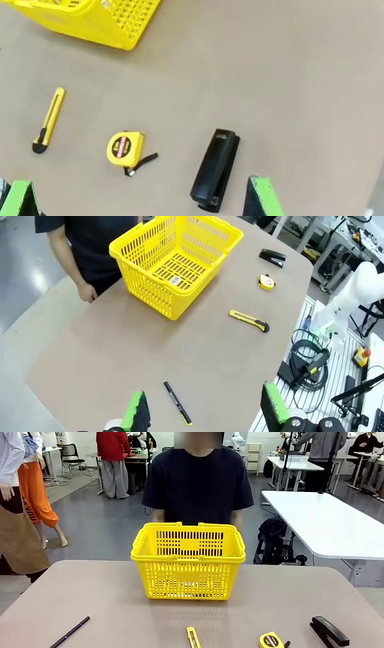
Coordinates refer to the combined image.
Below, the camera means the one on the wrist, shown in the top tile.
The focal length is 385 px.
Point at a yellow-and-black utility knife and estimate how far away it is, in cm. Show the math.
Pixel: (48, 120)
Edges: (37, 152), (64, 89)
Size in the image = √((64 − 37)² + (152 − 89)²) = 69 px
Physical size ≈ 14.2 cm
Depth = focal length × physical size / size in the image = 385 × 14.2 / 69 = 79.2 cm
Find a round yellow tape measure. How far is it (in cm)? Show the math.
Pixel: (125, 150)
Edges: (116, 133), (139, 166)
Size in the image = √((139 − 116)² + (166 − 133)²) = 40 px
Physical size ≈ 6.9 cm
Depth = focal length × physical size / size in the image = 385 × 6.9 / 40 = 66.4 cm
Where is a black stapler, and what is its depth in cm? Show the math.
Pixel: (215, 167)
Edges: (203, 209), (226, 130)
Size in the image = √((226 − 203)² + (209 − 130)²) = 82 px
Physical size ≈ 11.7 cm
Depth = focal length × physical size / size in the image = 385 × 11.7 / 82 = 54.9 cm
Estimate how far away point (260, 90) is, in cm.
58.6
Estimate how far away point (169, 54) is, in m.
0.709
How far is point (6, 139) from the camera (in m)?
0.816
